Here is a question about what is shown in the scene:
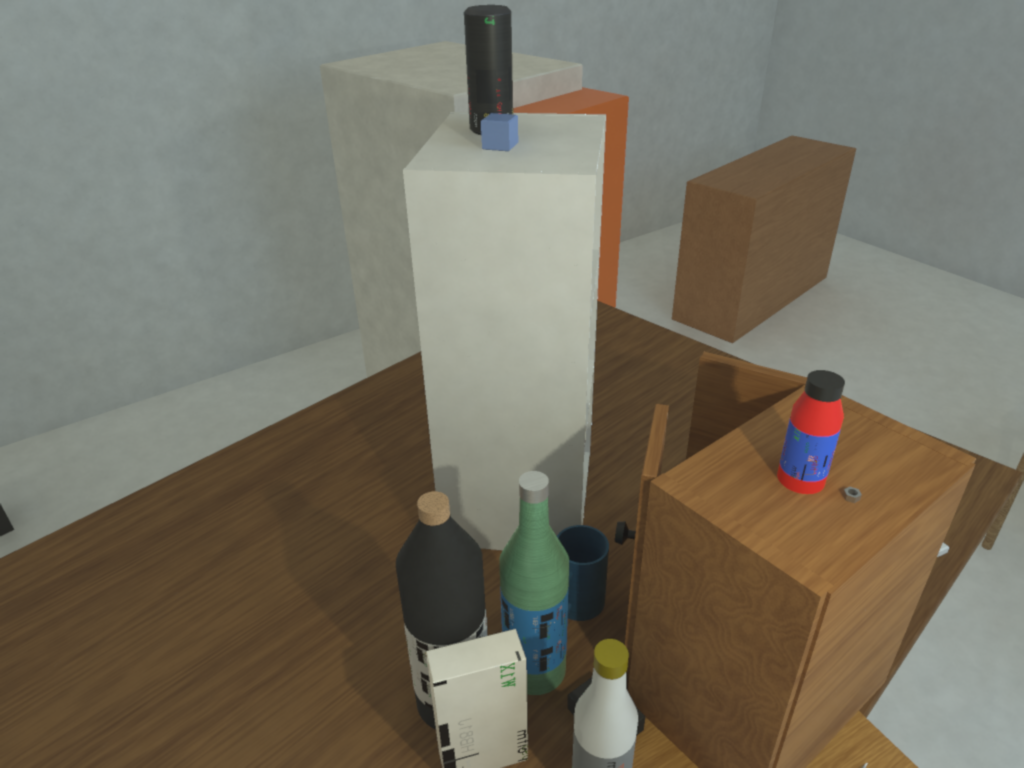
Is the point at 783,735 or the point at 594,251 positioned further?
the point at 594,251

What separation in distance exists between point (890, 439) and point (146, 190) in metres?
2.67

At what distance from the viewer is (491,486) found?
1.02m

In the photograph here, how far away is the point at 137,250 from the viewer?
2.75 meters

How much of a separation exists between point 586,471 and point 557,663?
0.39 meters

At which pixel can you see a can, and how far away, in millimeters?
(488, 62), 841 millimeters

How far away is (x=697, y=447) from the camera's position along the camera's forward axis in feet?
3.10

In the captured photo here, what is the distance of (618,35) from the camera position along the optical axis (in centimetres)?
358.2

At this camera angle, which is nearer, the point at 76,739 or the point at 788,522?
the point at 788,522

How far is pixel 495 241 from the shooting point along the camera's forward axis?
82.0cm

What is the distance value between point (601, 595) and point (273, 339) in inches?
101.63

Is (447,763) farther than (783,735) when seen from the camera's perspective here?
Yes

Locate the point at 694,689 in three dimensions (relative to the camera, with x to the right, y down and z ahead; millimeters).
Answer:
(185, 310, 766)

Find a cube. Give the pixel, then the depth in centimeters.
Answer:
[499, 132], 82.8 centimeters

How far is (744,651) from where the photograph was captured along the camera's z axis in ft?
2.23

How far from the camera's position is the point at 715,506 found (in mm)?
668

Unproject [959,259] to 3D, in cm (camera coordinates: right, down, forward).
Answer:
(223.5, -62.2, 376.6)

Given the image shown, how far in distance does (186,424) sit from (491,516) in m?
2.19

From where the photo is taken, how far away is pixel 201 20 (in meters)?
2.55
